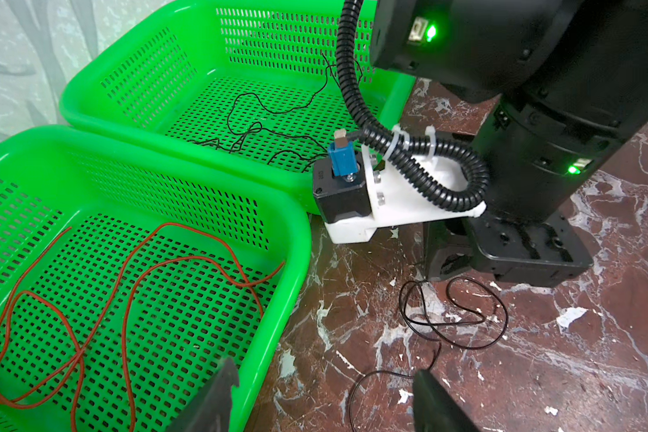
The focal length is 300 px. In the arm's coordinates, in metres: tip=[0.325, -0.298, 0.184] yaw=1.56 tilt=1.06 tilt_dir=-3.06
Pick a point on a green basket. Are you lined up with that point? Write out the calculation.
Green basket: pixel (60, 177)
Where the gripper would land, going straight down: (354, 412)
Offset right in the picture ≈ -0.324 m
Offset up in the picture ≈ 0.223 m
Picture right, in the arm's axes = (cos(yaw), sin(yaw)) = (cos(1.56), sin(1.56)) = (0.011, 1.000)
Picture up, in the arm's axes = (-sin(yaw), cos(yaw)) = (-1.000, 0.011)
Move = offset right · picture right + offset up · picture up = -0.324 · (0.011, 1.000) + 0.223 · (-1.000, 0.011) = (-0.227, -0.322) m
Target = tip + move = (0.325, -0.298) + (-0.227, -0.322) = (0.098, -0.620) m
Length of the move = √((-0.227)² + (-0.322)²) = 0.394 m
Lined up (within 0.02 m)? 0.394 ≥ 0.02, so no
